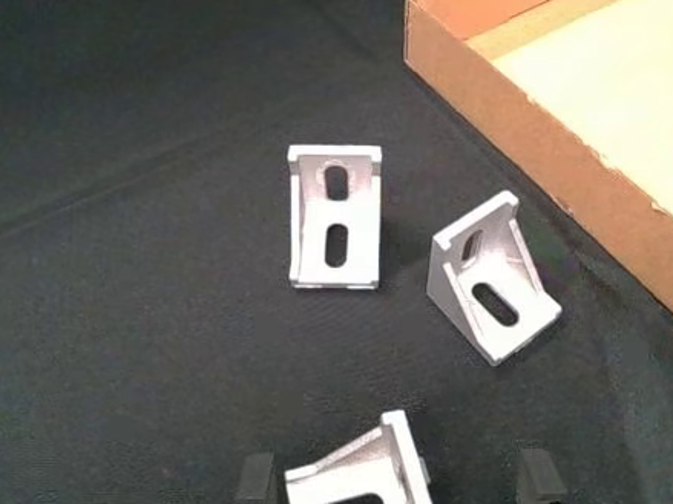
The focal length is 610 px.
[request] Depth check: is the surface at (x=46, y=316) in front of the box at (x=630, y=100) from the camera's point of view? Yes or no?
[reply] Yes
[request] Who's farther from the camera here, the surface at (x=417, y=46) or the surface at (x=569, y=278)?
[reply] The surface at (x=417, y=46)
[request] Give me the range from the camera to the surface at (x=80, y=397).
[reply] 22.4 cm
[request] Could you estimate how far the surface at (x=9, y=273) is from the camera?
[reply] 25.6 cm
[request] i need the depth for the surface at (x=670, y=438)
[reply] 20.6 cm
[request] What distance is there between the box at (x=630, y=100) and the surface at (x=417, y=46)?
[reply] 10.9 cm
